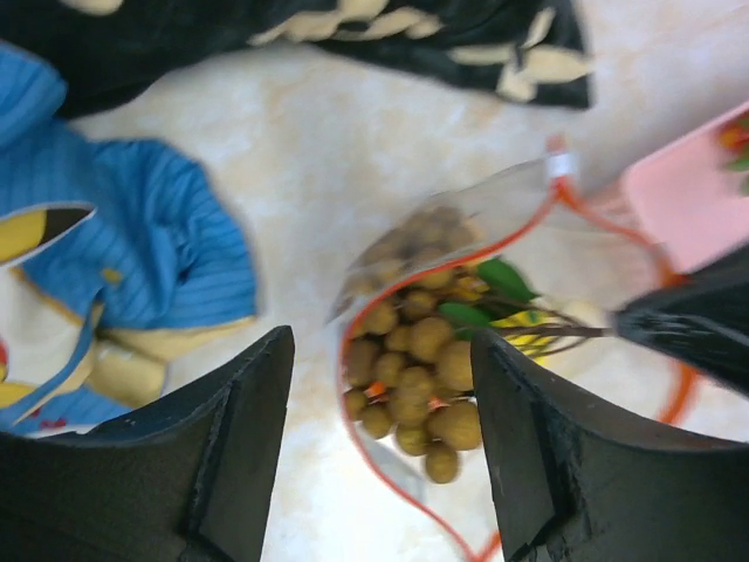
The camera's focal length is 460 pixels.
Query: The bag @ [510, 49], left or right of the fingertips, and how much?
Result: right by 11.6 cm
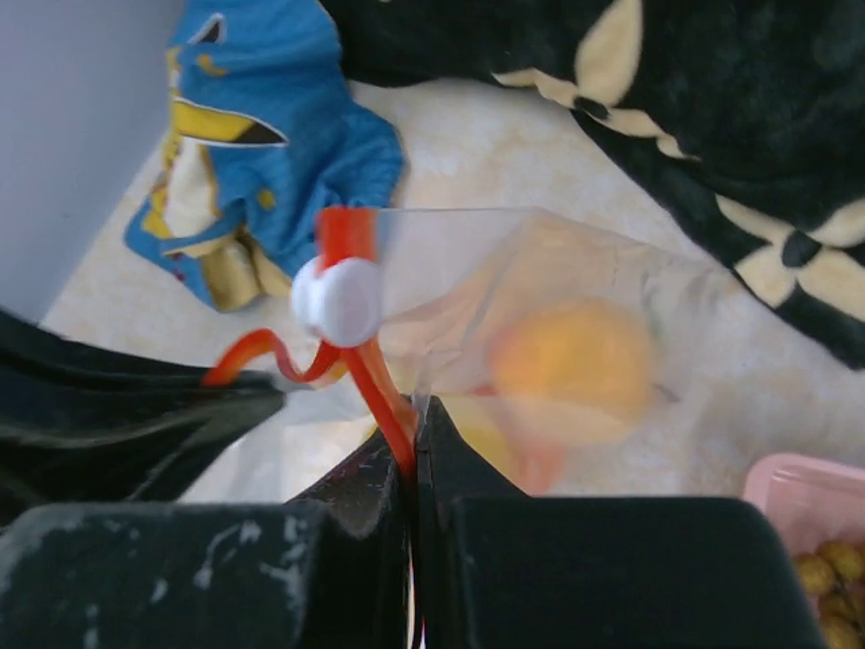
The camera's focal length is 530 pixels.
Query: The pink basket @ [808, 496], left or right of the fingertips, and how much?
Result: right by 24.1 cm
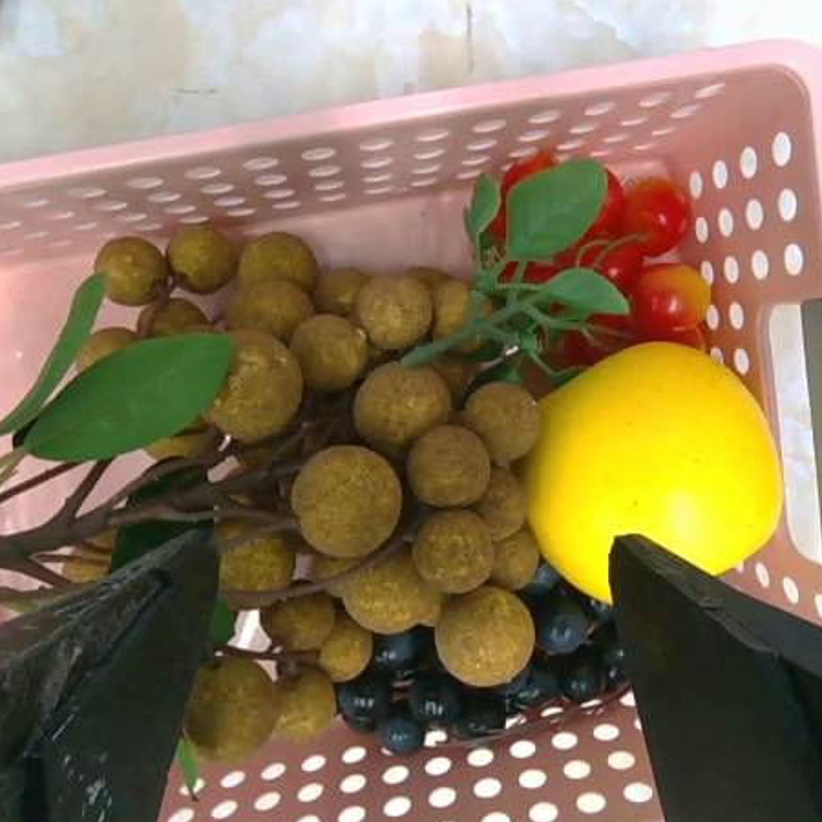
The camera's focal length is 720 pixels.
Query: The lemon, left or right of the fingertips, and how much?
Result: right by 6.3 cm
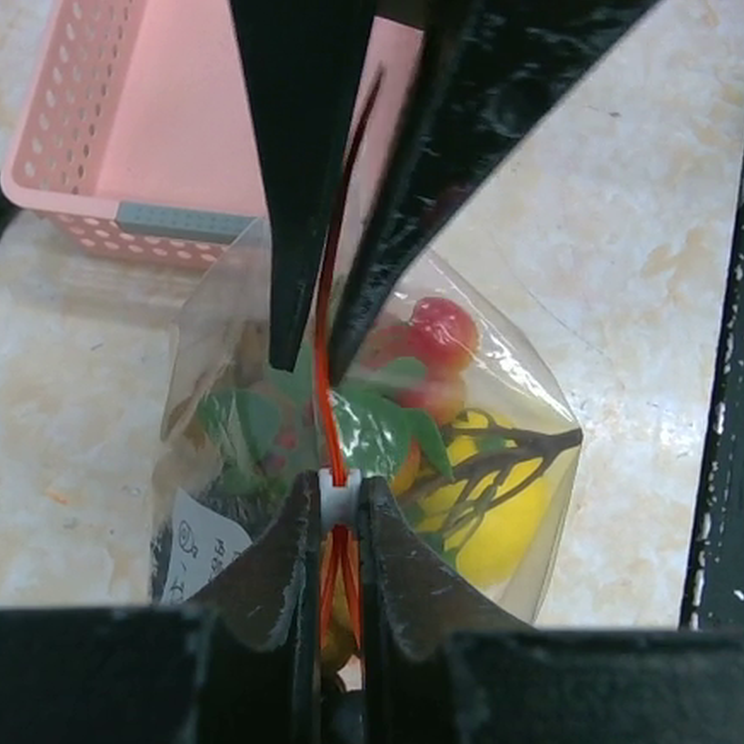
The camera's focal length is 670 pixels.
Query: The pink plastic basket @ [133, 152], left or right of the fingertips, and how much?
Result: left by 13.9 cm
